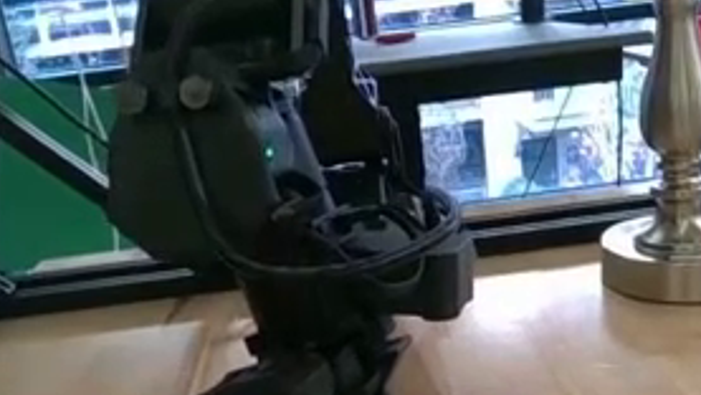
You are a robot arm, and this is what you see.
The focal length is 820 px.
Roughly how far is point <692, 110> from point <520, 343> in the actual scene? 21.4 cm.
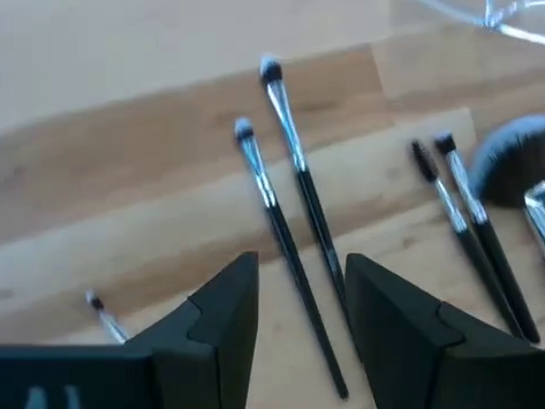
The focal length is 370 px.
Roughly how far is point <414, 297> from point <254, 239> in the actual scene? 10.5 cm.
